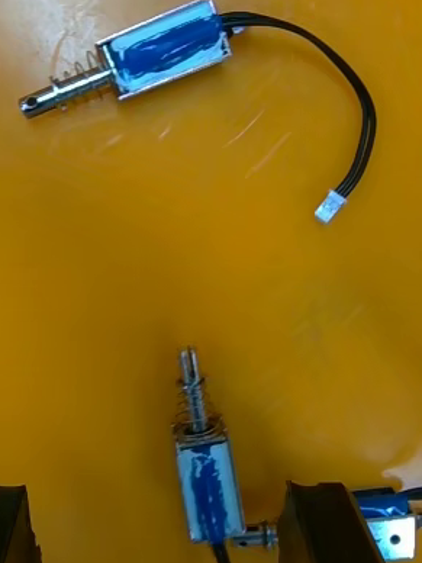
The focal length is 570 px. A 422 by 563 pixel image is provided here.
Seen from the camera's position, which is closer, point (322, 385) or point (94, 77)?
point (94, 77)

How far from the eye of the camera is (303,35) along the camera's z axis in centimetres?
14.0

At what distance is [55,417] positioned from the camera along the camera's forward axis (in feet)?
0.54

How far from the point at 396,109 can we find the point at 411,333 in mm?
64

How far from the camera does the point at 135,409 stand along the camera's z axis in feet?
0.55

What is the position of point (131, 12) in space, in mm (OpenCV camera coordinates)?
(-20, -70, 141)

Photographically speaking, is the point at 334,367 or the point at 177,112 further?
the point at 334,367

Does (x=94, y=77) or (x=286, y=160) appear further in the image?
(x=286, y=160)

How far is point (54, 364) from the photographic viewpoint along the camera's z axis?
0.524ft

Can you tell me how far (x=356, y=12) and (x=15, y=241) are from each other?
110mm

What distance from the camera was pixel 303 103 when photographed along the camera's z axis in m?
0.15

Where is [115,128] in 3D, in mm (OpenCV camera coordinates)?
(-25, -41, 147)

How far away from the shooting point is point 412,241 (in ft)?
0.55

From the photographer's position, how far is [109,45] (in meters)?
0.13

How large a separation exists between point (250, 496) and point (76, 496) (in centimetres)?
5.2

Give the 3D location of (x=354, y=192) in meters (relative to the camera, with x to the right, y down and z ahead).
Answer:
(0.040, -0.025, 0.161)

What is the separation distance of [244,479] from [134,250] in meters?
0.08

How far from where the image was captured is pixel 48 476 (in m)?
0.17

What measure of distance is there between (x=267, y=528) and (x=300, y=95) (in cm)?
12.1

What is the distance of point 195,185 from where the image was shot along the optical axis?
0.505 ft
